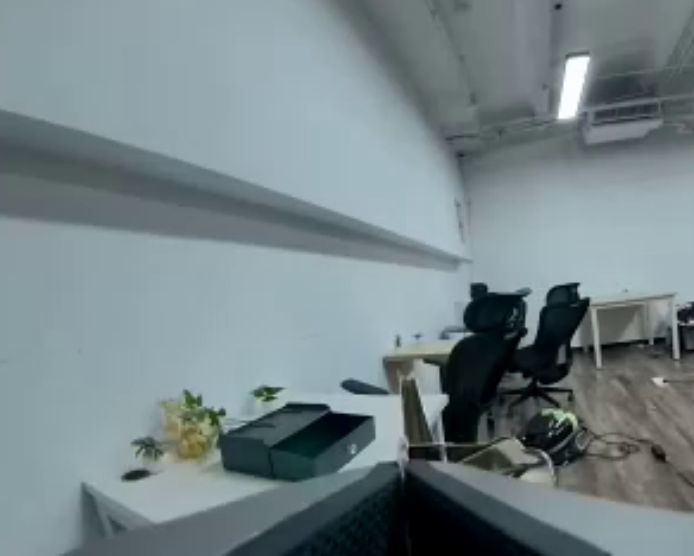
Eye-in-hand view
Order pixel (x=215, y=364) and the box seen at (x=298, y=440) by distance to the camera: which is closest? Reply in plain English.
The box seen at (x=298, y=440) is closer to the camera.
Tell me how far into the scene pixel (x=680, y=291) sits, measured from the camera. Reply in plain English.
324 cm.
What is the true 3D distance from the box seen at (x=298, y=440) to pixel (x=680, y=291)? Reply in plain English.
Just about 482 cm.
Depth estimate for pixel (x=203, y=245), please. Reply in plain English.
It's about 109 cm away.
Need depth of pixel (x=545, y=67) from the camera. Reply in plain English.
The camera is 298 cm from pixel (x=545, y=67).
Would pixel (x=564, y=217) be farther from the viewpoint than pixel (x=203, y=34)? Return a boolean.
True
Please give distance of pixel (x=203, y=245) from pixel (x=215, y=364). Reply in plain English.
That's roughly 37 cm.
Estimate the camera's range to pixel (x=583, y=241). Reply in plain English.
Approximately 390 cm.
